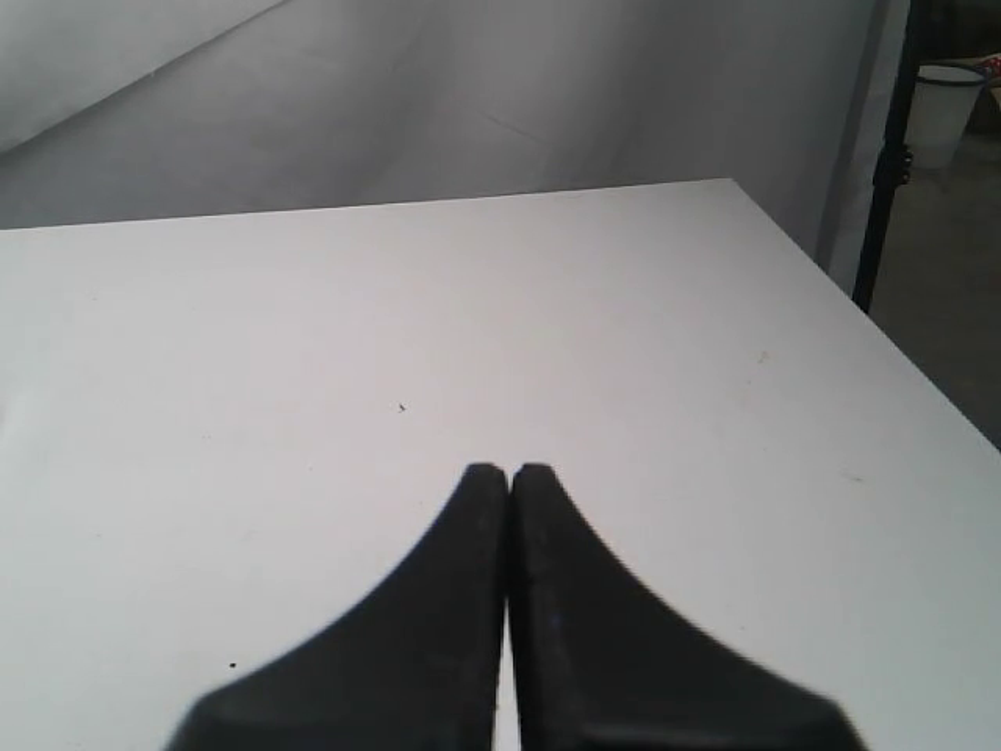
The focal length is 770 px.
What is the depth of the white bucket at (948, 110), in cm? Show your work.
Actual size ~ 33.7 cm
Edge pixels: (934, 169), (954, 67)
Size in pixels = sqrt((954 - 934)**2 + (169 - 67)**2) = 104 px
Depth = focal length * actual size / size in pixels = 770 * 33.7 / 104 = 249.5 cm
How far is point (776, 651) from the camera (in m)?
0.303
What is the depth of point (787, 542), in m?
0.348
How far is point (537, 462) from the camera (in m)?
0.393
